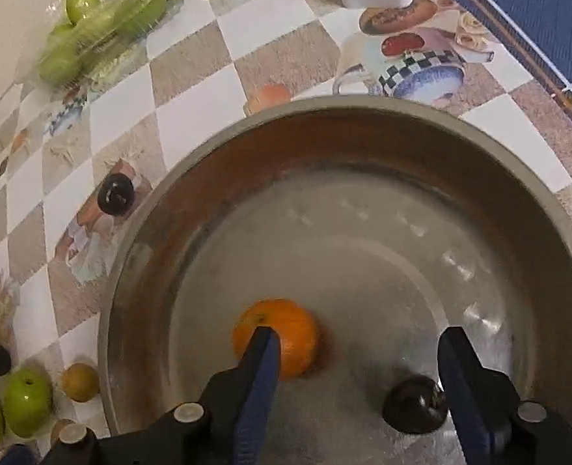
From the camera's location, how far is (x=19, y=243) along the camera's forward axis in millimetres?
304

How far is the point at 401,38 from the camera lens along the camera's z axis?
21.9 cm

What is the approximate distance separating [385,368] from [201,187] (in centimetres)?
12.9

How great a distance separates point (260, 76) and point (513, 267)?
19.1cm

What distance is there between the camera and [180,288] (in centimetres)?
21.6

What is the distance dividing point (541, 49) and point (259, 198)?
0.189 meters

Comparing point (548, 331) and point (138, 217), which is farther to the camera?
point (138, 217)

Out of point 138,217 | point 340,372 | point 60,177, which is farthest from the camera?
point 60,177

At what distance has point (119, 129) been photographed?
28.6 cm

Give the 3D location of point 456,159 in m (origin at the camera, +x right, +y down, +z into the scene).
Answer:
(0.074, -0.033, 0.161)

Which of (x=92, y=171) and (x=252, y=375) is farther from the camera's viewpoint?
(x=92, y=171)

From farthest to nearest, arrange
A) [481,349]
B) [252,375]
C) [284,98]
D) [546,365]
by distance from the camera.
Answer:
[284,98]
[481,349]
[546,365]
[252,375]

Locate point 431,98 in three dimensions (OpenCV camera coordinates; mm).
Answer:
(77, -74, 198)

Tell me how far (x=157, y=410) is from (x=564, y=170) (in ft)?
0.804

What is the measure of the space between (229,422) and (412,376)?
0.367ft

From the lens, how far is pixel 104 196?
0.790ft

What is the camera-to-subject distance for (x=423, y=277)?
174mm

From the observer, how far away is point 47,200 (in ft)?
0.985

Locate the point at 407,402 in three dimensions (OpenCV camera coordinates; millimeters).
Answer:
(47, 69, 144)

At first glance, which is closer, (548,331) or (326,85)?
(548,331)

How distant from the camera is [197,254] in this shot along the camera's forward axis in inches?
8.59

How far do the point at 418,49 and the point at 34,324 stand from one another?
13.38 inches

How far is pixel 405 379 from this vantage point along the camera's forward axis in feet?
0.538
